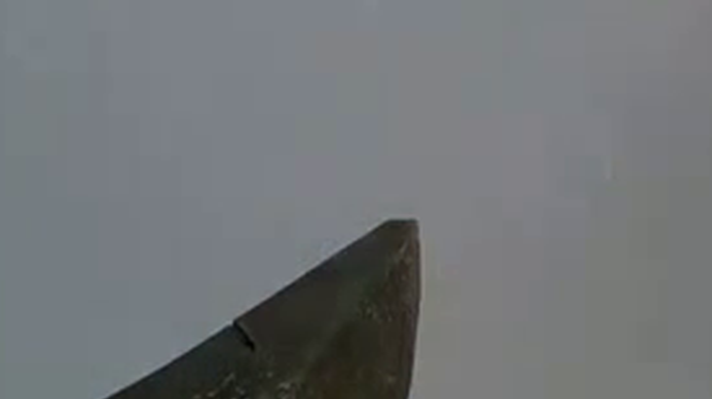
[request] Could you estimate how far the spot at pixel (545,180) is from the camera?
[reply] About 24.3 cm
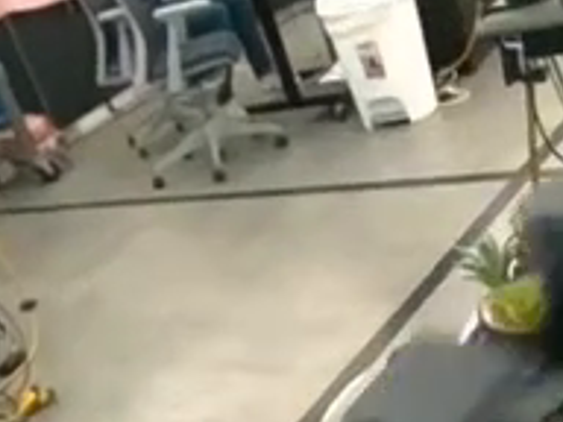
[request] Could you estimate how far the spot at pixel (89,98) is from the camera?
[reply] About 567.5 cm
